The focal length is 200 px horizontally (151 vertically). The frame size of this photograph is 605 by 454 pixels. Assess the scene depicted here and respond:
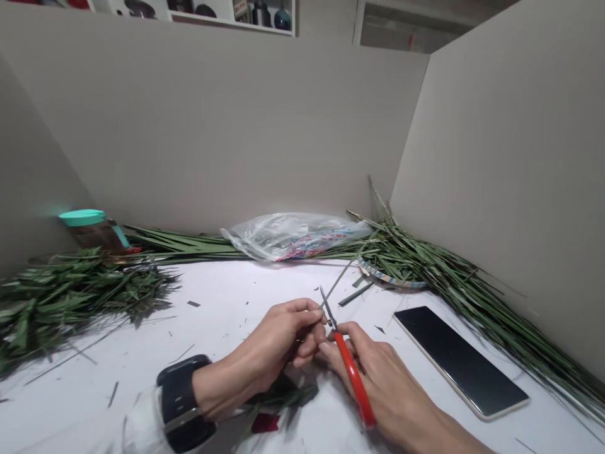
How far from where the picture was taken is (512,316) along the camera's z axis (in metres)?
0.285

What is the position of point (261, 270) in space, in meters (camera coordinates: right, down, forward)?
(-0.099, 0.142, 0.496)

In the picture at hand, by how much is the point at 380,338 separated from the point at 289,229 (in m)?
0.347

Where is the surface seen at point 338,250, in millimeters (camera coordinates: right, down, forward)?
(96, 80, 512)

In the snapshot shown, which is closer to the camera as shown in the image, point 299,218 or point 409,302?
point 409,302

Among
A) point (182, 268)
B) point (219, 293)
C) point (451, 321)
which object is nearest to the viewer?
point (451, 321)

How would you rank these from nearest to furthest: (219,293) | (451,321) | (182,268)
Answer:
(451,321), (219,293), (182,268)

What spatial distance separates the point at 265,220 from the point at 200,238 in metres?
0.223

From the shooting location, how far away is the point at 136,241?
56.5 cm

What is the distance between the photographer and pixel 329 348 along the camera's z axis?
21.0cm

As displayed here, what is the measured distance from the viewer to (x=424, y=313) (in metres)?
0.342

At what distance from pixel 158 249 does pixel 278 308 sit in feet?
1.566

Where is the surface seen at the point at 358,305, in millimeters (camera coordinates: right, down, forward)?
(109, 200, 374)

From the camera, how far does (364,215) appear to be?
24.75 inches

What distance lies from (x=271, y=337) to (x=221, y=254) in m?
0.390

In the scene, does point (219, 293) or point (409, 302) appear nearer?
point (409, 302)

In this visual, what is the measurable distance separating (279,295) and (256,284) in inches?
2.64

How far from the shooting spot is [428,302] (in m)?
0.373

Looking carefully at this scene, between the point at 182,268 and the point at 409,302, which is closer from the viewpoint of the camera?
the point at 409,302

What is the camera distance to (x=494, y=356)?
270 mm

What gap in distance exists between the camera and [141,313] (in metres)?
0.367

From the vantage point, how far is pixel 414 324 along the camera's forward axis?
0.323m

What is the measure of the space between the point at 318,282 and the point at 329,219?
24.4 cm
